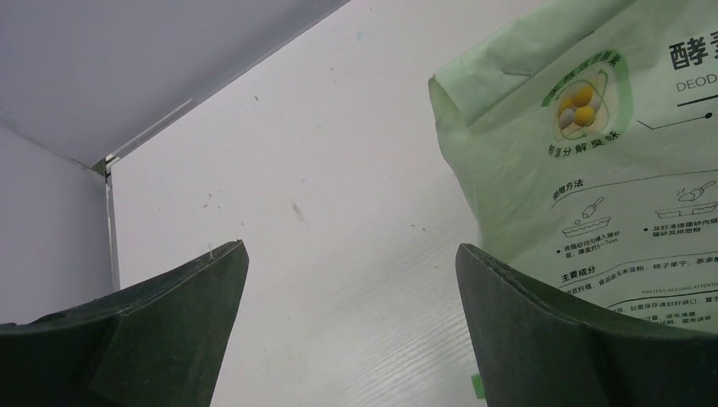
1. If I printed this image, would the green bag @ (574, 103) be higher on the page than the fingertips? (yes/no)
Yes.
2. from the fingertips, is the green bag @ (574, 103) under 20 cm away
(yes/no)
Yes.
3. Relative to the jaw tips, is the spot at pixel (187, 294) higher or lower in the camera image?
Lower.
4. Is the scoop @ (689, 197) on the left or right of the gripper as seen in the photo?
right
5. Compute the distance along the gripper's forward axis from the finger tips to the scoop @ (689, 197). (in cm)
3.2
